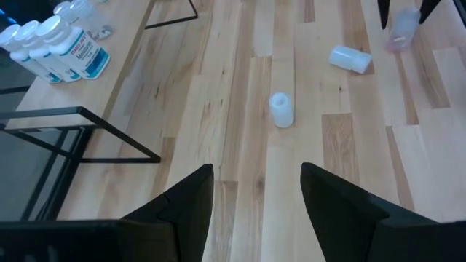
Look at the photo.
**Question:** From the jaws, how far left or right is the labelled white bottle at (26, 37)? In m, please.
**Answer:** 0.295 m to the left.

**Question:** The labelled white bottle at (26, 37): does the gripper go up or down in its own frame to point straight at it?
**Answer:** Up.

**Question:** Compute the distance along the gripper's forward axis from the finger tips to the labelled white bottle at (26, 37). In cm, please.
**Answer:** 24.5 cm.

